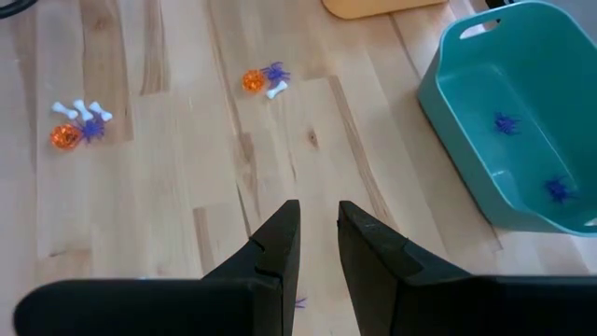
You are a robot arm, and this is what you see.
The horizontal offset in the image from the tool tip to the teal bin located at (522, 103) is 9.6 inches to the right.
Only counting the approach direction, the teal bin located at (522, 103) is forward of the fingertip plane by 9.6 inches.
